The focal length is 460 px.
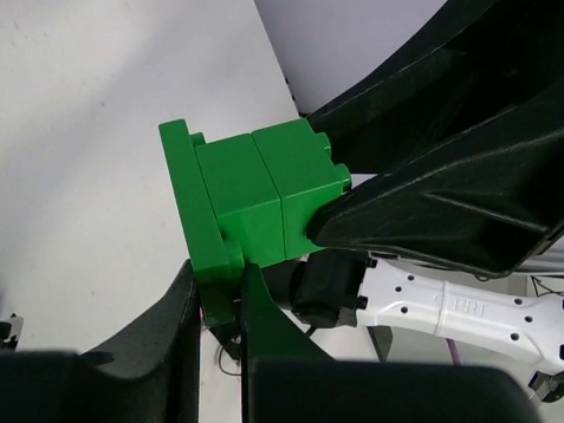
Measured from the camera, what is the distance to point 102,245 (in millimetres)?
388

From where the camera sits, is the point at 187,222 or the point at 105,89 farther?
the point at 105,89

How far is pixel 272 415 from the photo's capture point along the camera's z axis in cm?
3.1

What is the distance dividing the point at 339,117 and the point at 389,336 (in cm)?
95.2

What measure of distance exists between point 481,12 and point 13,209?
314 mm

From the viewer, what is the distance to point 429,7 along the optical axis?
549 millimetres

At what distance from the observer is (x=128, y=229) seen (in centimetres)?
41.3

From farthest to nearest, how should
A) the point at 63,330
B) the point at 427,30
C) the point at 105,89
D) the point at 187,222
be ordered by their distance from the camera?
the point at 105,89
the point at 63,330
the point at 427,30
the point at 187,222

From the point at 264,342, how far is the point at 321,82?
63.8 cm

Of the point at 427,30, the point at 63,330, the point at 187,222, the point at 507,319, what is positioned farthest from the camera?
the point at 507,319

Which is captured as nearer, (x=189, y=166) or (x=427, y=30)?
(x=189, y=166)

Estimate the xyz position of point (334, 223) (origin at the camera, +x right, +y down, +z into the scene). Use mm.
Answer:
(15, 4, 133)

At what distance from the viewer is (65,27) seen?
13.76 inches

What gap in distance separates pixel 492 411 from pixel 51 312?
377 millimetres

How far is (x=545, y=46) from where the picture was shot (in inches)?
6.18

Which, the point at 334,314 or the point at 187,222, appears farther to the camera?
the point at 334,314

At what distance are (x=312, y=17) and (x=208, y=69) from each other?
188mm

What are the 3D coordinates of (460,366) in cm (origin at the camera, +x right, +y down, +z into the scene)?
(1.3, 1.1, 3.4)

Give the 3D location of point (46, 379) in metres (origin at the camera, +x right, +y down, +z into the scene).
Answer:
(-0.017, 0.012, 0.031)

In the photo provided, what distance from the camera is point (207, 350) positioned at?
0.08 meters

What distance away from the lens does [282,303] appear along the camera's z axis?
547 millimetres

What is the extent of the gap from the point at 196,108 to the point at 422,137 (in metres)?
0.35

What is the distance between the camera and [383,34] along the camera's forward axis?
1.948ft
